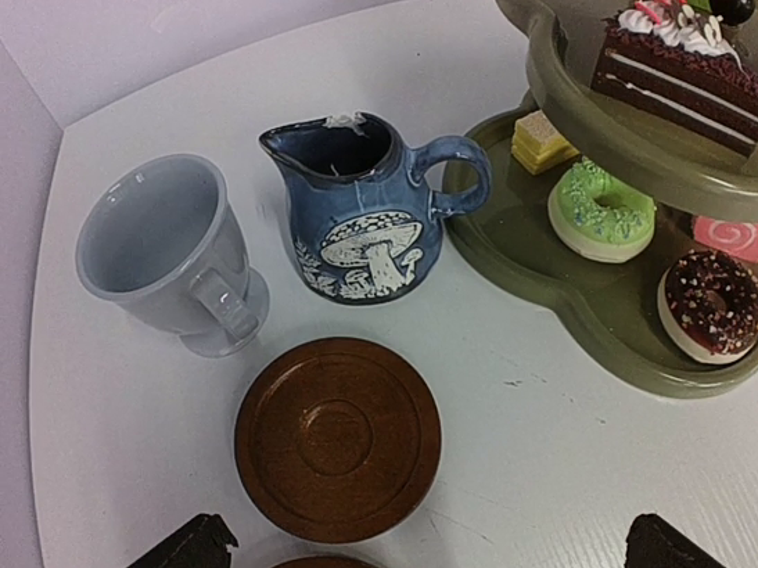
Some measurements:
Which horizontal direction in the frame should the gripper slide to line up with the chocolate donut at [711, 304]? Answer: right
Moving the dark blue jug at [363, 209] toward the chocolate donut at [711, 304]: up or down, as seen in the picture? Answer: down
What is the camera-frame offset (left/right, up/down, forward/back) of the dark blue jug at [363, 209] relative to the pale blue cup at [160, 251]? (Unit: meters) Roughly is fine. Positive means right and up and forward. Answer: (0.12, 0.02, -0.01)
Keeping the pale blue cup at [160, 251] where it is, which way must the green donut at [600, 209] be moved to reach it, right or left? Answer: left
